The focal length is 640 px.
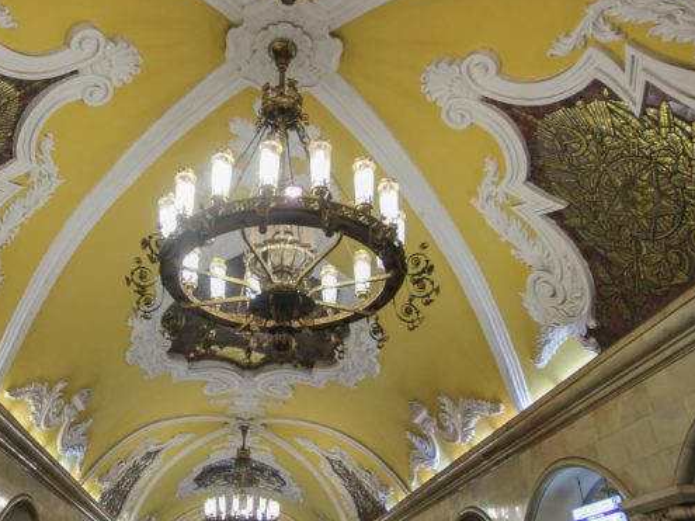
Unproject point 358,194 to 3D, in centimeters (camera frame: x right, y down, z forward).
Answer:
(4, -38, 373)

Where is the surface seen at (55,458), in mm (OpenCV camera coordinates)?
(-4370, 2966, 8954)

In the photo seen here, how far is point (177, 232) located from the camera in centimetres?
349

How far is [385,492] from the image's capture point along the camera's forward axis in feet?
43.0

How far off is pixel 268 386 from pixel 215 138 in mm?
6643

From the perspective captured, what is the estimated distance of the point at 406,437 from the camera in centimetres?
1088

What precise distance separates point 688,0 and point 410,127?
2.31 meters

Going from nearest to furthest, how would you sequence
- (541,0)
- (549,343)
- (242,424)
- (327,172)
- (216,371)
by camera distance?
(327,172), (541,0), (549,343), (216,371), (242,424)

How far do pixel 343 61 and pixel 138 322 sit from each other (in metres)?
4.93

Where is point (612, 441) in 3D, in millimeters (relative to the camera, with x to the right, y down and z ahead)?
(2281, 1601, 6011)

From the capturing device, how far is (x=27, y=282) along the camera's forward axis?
632 cm

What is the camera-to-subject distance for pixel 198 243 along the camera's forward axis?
11.5 feet

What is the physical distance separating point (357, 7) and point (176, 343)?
256 inches

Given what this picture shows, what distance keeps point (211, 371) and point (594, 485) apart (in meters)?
6.22

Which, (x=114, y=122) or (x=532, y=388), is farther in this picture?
(x=532, y=388)

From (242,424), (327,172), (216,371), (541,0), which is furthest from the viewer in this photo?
(242,424)

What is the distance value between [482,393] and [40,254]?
18.2 feet

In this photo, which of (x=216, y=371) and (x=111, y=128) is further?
(x=216, y=371)

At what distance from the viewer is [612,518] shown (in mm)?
8851

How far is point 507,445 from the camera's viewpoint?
787 centimetres

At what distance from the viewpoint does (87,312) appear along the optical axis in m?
7.54

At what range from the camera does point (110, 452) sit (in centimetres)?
1162

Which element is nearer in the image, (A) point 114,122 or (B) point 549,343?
(A) point 114,122
